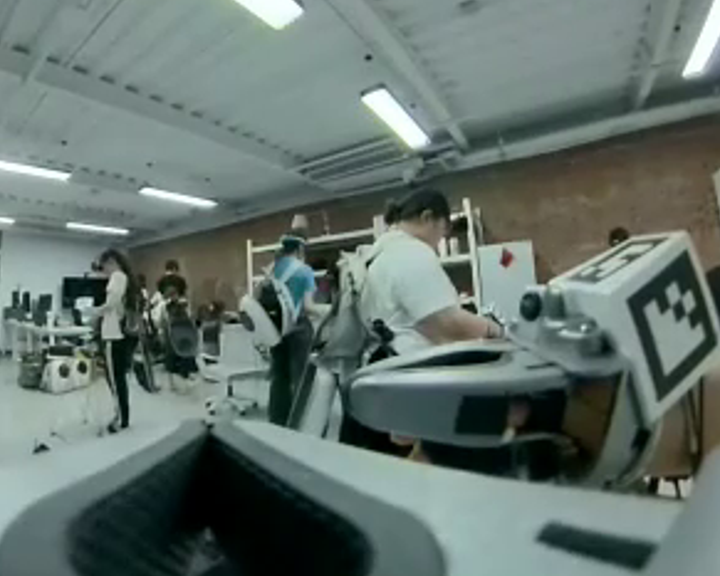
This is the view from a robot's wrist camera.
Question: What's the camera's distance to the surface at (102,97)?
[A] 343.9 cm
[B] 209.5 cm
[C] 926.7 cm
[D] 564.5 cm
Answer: B

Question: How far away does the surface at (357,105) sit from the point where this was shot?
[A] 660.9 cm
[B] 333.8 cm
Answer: B

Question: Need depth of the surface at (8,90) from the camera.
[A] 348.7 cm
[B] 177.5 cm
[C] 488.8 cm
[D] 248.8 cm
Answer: B

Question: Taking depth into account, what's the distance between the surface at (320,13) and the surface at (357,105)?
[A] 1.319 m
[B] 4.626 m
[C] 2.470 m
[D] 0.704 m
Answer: A

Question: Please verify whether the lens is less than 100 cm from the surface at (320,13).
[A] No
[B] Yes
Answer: A

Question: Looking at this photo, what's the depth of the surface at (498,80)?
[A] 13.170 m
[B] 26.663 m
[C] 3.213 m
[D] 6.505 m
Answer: C

